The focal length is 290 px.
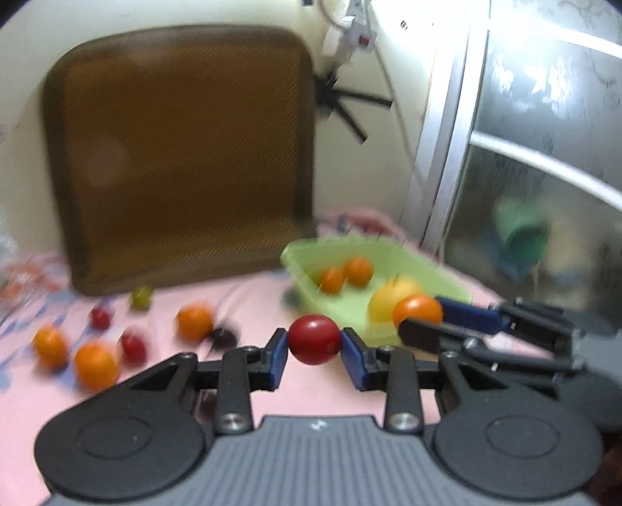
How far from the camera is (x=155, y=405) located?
0.202 ft

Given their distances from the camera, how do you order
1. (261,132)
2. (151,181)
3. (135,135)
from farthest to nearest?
(261,132) > (151,181) > (135,135)

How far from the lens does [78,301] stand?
25.7 cm

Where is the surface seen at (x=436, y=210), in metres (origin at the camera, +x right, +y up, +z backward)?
(0.262, 0.125, -0.597)

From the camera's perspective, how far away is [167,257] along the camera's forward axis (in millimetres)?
350

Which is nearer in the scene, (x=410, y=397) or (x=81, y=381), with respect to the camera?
(x=410, y=397)

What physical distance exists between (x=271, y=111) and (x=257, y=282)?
0.771 feet

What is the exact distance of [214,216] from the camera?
38.4cm

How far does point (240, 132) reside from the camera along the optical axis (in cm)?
35.0

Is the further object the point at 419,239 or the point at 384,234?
the point at 419,239

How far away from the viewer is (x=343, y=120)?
1.448ft

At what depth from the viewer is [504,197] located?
0.47 metres

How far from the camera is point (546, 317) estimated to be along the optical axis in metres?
0.15

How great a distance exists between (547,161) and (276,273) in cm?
50.4

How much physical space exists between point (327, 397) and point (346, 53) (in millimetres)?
441

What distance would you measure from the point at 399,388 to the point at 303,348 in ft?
0.20

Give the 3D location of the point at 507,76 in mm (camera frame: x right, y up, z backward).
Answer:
(369, 373, -382)

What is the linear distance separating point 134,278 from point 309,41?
0.42m

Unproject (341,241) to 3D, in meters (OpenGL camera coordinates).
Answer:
(0.030, 0.033, -0.373)

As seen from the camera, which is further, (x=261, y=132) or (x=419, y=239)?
(x=419, y=239)

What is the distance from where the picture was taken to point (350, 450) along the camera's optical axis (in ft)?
0.16

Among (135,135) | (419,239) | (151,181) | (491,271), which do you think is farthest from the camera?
(419,239)

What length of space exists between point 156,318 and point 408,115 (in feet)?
1.83
